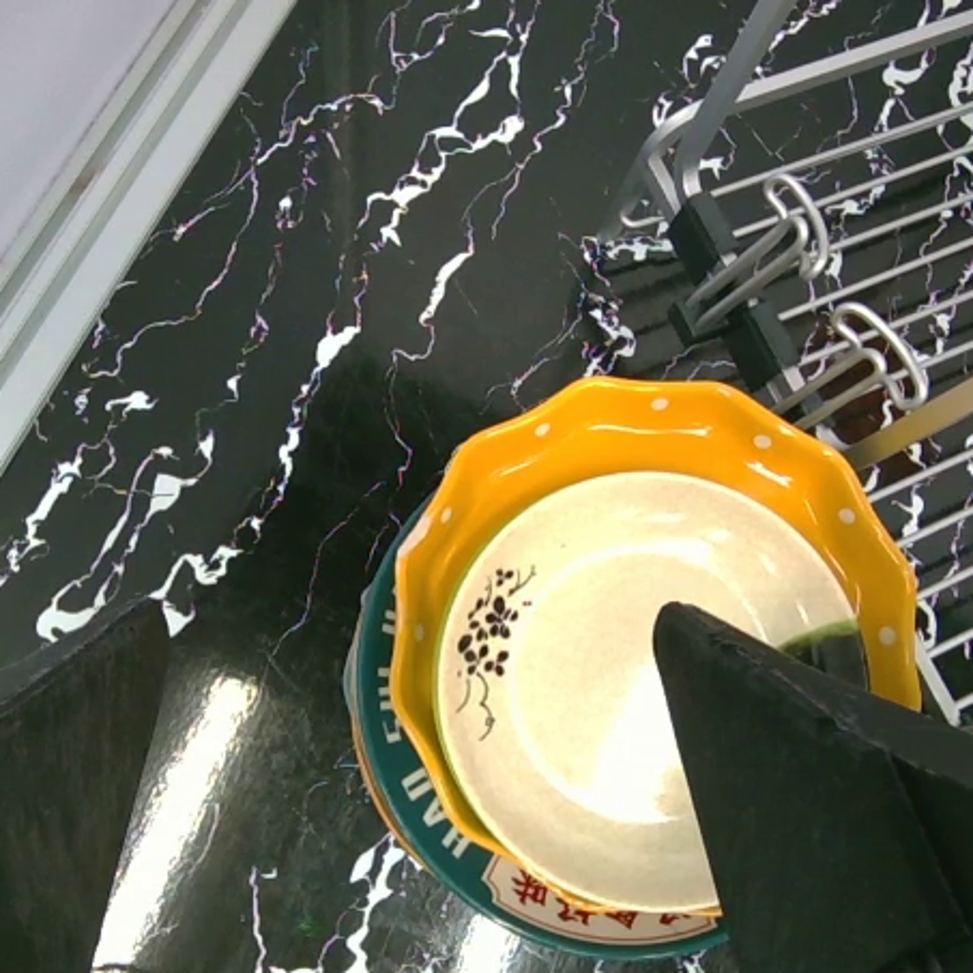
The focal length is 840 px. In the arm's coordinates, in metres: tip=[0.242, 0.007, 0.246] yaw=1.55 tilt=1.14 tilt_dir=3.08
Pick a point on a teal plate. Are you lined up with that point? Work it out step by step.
Teal plate: pixel (495, 886)
Going straight down, the gripper lands at: (387, 688)
Gap right in the picture ≈ 0.040 m
Gap up in the picture ≈ -0.068 m
Picture right, in the arm's axes = (cos(yaw), sin(yaw)) = (cos(1.55), sin(1.55)) = (0.021, 1.000)
Picture up, in the arm's axes = (-sin(yaw), cos(yaw)) = (-1.000, 0.021)
Move = gap right × picture right + gap up × picture up = 0.040 × (0.021, 1.000) + (-0.068) × (-1.000, 0.021) = (0.069, 0.039) m
Target = tip + move = (0.242, 0.007) + (0.069, 0.039) = (0.311, 0.046) m
Length of the move = √(0.069² + 0.039²) = 0.079 m
Lined up (within 0.02 m)? 0.079 ≥ 0.02, so no
